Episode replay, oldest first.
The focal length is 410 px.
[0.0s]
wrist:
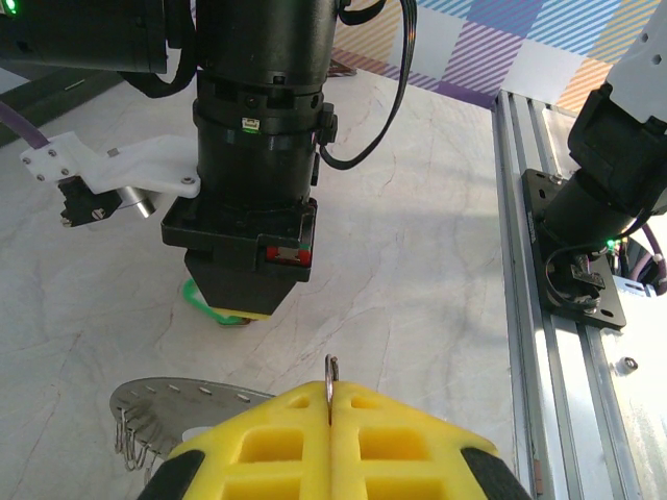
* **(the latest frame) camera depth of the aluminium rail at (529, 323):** 32.5 centimetres
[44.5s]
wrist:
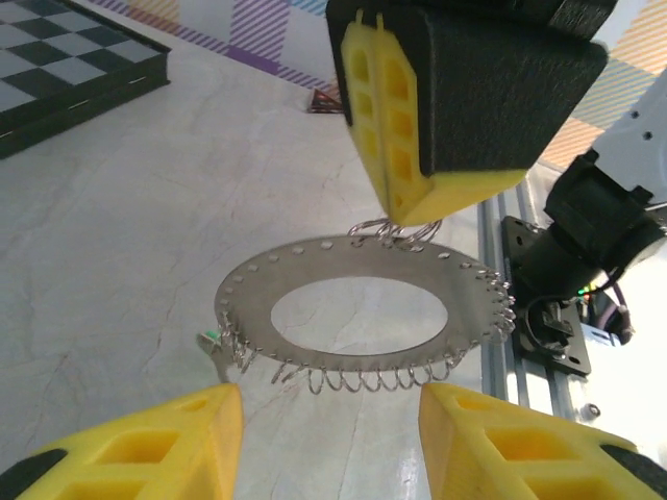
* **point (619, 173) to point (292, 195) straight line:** 28.0 centimetres
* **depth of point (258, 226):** 37.5 centimetres
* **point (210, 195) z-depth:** 38.4 centimetres
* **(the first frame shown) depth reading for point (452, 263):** 35.2 centimetres
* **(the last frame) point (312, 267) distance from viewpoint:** 14.5 centimetres
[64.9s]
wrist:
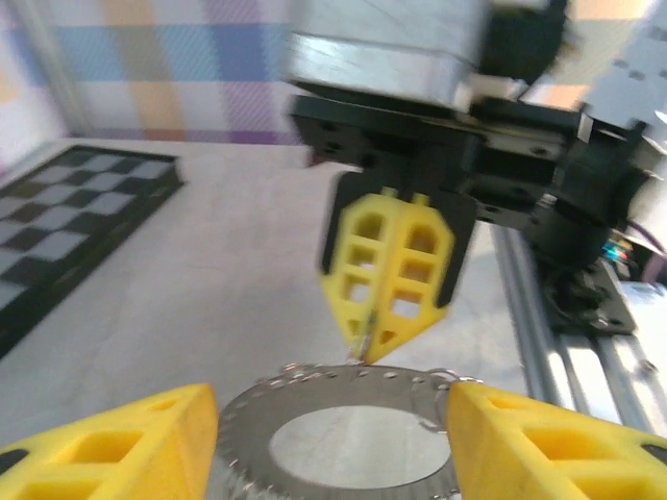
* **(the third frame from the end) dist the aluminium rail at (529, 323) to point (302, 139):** 24.9 centimetres
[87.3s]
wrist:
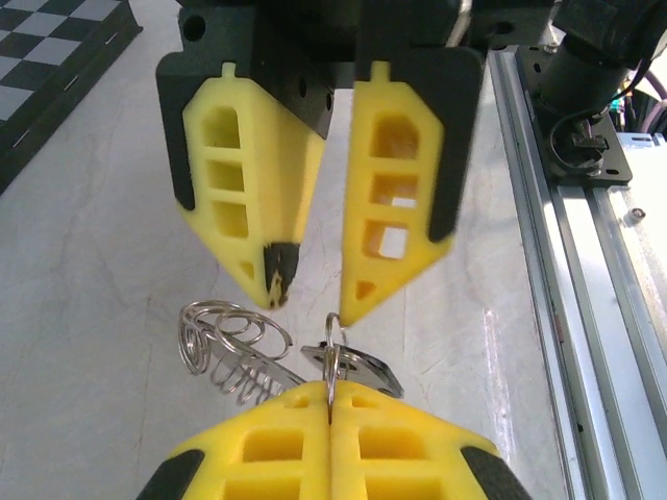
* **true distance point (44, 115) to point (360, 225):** 41.1 centimetres
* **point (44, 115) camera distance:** 37.7 centimetres
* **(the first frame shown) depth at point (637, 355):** 32.4 centimetres
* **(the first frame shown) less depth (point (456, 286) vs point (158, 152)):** point (158, 152)
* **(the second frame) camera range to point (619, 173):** 30.5 centimetres
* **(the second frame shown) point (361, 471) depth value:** 25.2 centimetres
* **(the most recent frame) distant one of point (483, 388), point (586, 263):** point (586, 263)
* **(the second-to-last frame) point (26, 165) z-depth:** 65.3 centimetres
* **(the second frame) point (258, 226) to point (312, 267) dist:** 23.9 centimetres
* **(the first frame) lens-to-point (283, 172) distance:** 18.3 centimetres
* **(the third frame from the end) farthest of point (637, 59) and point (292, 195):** point (637, 59)
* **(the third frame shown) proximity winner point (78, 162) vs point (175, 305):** point (175, 305)
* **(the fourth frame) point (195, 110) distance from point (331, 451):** 8.0 centimetres
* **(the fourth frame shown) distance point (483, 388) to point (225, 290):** 18.9 centimetres
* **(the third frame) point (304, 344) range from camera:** 36.1 centimetres
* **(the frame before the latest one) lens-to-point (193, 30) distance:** 65.0 centimetres
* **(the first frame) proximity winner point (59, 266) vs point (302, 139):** point (302, 139)
